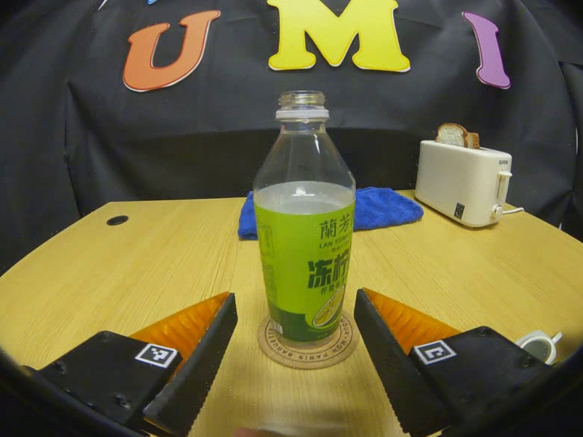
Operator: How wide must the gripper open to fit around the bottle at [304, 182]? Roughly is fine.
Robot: Somewhere near 2 in.
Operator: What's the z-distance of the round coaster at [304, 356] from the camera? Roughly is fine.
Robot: Approximately 6 in.
